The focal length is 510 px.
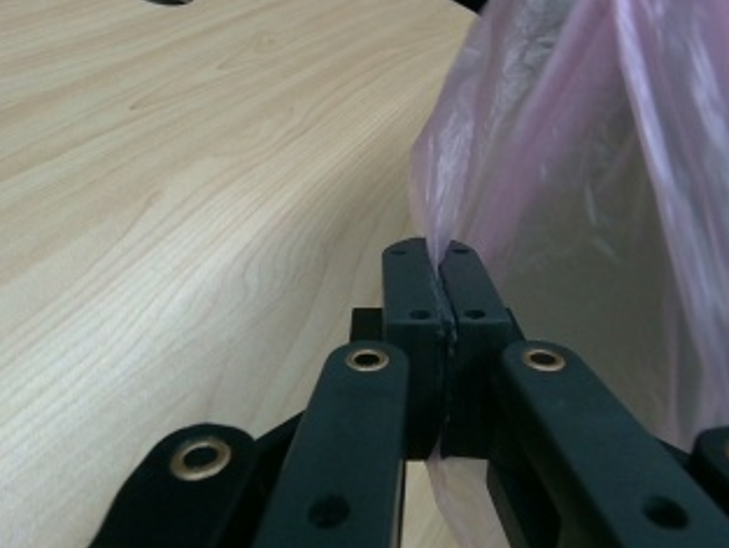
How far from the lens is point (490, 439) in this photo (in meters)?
0.084

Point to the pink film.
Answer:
[646, 206]

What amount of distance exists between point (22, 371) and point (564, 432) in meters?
0.220

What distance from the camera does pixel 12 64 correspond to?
315mm

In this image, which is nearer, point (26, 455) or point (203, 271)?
point (26, 455)

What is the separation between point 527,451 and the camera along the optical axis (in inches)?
2.59

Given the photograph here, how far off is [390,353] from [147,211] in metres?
0.231

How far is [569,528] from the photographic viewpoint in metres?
0.055

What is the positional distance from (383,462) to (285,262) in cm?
22.1

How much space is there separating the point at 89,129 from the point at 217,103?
8.0 centimetres

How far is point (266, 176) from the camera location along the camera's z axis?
0.308 meters

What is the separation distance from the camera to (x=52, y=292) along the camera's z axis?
231 millimetres

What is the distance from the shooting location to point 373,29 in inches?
17.79

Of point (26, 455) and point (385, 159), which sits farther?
point (385, 159)

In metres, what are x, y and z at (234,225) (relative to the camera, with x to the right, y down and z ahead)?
(-0.071, -0.027, 0.279)

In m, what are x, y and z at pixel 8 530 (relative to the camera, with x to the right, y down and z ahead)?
(-0.121, 0.087, 0.176)

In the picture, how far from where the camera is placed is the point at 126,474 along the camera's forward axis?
19.4 cm

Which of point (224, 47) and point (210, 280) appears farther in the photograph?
point (224, 47)
